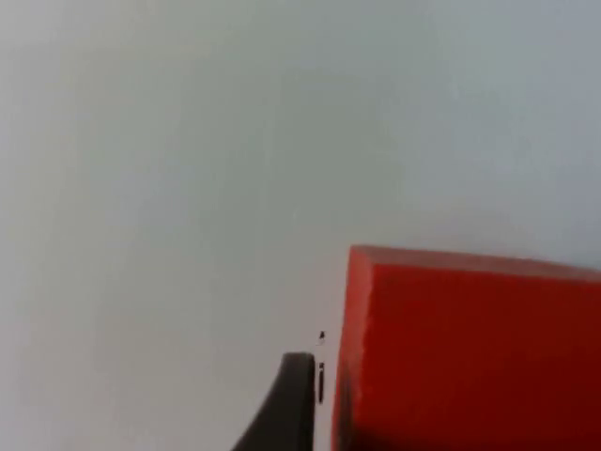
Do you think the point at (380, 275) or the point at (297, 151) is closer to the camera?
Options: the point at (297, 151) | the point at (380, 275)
the point at (380, 275)

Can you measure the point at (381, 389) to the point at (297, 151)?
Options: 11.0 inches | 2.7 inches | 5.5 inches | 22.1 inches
2.7 inches

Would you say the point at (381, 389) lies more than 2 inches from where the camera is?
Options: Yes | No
Yes

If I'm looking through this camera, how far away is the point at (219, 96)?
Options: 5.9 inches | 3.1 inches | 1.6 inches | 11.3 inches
5.9 inches

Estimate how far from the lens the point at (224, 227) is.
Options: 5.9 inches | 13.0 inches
5.9 inches

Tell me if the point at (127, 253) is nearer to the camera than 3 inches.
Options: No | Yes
No

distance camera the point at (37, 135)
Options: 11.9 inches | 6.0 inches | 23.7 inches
6.0 inches

